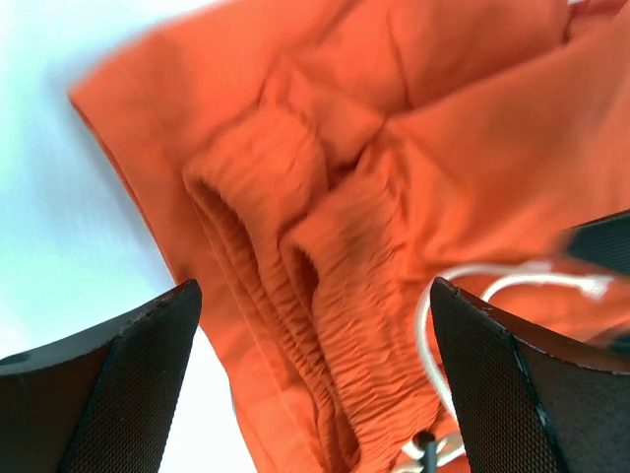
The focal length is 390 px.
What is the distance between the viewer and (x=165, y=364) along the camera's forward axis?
0.12 metres

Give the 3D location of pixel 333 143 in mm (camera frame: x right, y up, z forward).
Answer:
(6, 38, 153)

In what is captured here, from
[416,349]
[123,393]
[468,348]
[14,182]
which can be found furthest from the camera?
[416,349]

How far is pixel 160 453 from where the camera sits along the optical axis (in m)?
0.11

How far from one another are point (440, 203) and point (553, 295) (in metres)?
0.09

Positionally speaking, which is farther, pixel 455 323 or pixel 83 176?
pixel 83 176

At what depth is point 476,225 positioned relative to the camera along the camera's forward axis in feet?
0.57

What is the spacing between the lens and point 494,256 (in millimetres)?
179

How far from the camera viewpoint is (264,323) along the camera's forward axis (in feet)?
0.54

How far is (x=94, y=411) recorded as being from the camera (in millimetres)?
79

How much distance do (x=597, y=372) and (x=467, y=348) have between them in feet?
0.17

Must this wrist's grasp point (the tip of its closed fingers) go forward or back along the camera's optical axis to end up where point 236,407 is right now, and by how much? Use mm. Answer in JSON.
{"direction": "forward", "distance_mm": 25}

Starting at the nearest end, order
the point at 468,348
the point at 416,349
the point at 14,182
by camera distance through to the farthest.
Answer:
1. the point at 468,348
2. the point at 14,182
3. the point at 416,349

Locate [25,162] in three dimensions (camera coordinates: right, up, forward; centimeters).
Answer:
(-10.6, 2.7, 13.6)

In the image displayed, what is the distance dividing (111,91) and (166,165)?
3.0 cm

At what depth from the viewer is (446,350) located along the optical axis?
130 millimetres

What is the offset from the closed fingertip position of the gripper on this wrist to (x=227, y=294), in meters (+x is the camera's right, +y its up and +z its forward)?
(-0.035, -0.006, 0.008)

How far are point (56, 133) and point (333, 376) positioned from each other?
14.0 cm

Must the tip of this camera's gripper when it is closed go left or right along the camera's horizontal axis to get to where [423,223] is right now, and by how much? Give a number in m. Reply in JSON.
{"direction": "right", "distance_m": 0.048}

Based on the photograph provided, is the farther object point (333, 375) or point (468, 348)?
point (333, 375)

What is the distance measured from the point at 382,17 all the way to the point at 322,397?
0.17 meters

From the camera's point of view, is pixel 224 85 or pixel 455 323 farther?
pixel 224 85

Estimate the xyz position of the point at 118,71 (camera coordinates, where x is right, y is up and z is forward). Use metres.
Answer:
(-0.069, 0.057, 0.130)

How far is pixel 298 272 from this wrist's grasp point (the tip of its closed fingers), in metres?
0.007

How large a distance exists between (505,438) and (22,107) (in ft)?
0.60

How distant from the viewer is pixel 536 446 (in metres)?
0.08

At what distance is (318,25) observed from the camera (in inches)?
6.36
